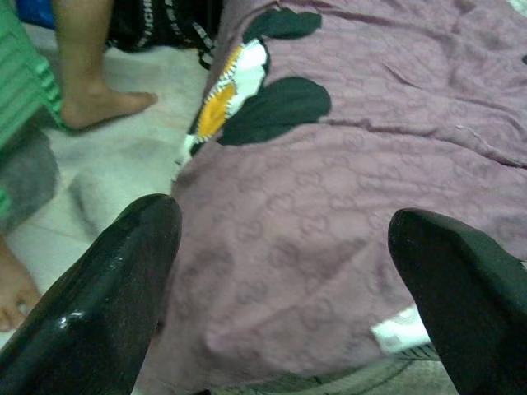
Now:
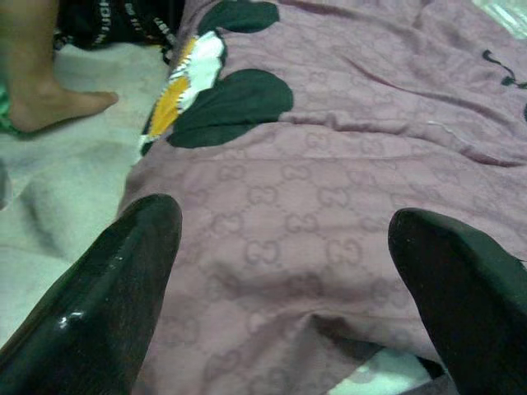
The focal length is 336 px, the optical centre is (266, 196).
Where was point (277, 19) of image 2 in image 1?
[319, 27]
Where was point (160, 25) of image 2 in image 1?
[199, 30]
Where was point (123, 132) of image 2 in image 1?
[161, 131]
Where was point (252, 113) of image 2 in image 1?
[294, 115]
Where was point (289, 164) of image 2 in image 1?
[329, 162]
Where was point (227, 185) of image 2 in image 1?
[275, 178]
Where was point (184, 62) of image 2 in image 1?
[230, 70]
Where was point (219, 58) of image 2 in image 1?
[263, 65]
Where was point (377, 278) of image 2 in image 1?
hidden
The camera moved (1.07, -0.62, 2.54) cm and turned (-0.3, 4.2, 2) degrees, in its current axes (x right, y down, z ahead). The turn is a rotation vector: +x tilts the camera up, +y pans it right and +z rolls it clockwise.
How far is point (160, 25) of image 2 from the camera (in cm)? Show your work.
Match in image 1: (199, 30)
Lens distortion: small
Corrected for the turn = (199, 30) rotated by (0.3, -4.2, -2) degrees = (167, 28)
Disparity in x = 167 - 160 = 7 px, too small to triangulate
Depth by eye ≈ 100.9 cm
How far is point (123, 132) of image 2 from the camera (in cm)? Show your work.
Match in image 1: (161, 131)
Lens distortion: small
Corrected for the turn = (161, 131) rotated by (0.3, -4.2, -2) degrees = (131, 132)
Disparity in x = 131 - 123 = 8 px, too small to triangulate
Depth by eye ≈ 81.8 cm
